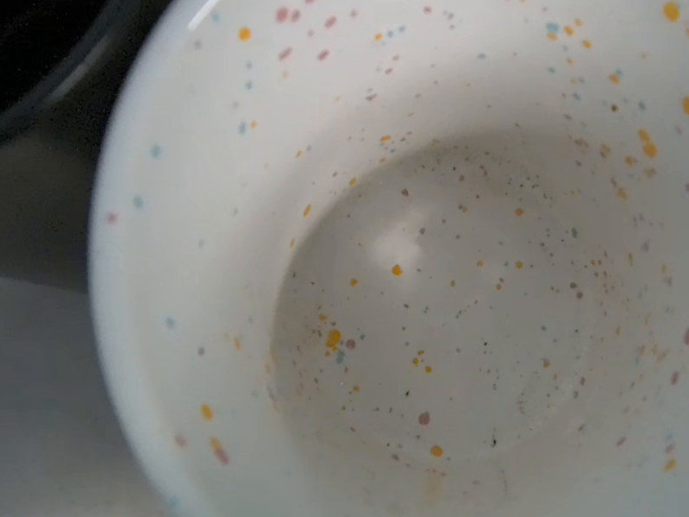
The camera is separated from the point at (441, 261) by fifteen centimetres.
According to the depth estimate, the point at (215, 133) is eight centimetres from the camera.
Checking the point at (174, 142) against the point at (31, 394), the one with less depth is the point at (174, 142).
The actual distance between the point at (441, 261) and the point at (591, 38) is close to eight centimetres.
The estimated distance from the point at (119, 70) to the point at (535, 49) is six centimetres.
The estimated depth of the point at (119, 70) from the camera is eight centimetres.
